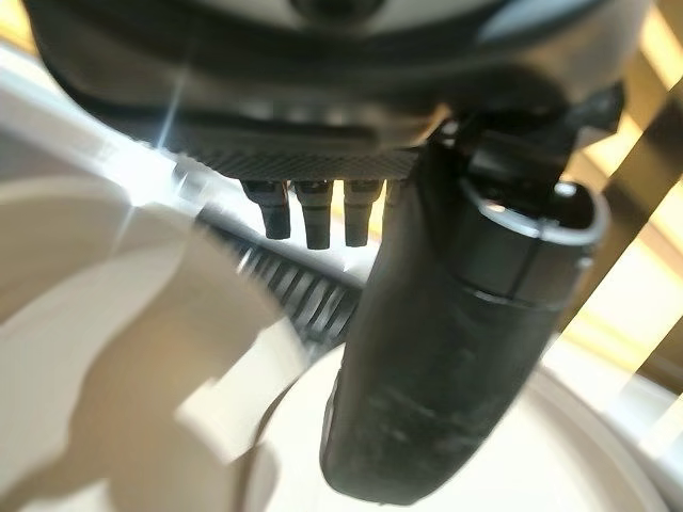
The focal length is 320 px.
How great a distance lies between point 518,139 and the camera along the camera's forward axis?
0.157 feet

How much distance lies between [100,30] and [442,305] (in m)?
0.062

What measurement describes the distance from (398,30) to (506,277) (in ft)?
0.117

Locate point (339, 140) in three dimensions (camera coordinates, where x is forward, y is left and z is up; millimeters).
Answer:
(60, 3, 24)

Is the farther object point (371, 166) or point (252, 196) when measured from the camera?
point (252, 196)

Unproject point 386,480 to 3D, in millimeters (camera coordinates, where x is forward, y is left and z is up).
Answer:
(78, -8, -51)

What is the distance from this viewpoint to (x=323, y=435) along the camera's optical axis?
0.114m

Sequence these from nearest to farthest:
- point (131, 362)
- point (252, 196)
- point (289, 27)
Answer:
1. point (289, 27)
2. point (252, 196)
3. point (131, 362)

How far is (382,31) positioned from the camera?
42mm

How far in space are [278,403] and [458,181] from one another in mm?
171

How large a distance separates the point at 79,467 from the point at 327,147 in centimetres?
14.8

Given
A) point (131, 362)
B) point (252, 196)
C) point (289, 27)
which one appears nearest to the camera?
point (289, 27)

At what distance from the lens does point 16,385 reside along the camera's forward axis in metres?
0.135

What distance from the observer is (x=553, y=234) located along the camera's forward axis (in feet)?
0.145

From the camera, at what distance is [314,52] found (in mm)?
44

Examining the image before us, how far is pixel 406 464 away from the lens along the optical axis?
73mm

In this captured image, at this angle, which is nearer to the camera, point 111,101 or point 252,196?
point 111,101

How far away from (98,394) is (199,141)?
134 millimetres

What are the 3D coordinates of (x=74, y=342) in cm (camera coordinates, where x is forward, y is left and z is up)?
(15.6, 13.3, -3.6)

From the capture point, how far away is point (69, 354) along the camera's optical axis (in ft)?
0.495

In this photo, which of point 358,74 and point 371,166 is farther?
point 371,166

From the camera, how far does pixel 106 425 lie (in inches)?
5.21

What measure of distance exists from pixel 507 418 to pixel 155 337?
19.6 cm
